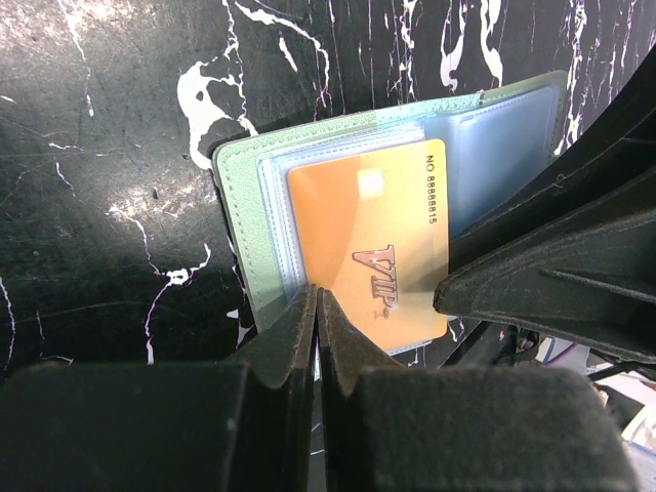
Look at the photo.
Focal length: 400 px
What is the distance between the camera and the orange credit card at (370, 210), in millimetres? Maybe 139 mm.
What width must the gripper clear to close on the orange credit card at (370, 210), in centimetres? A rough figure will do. 5 cm wide.
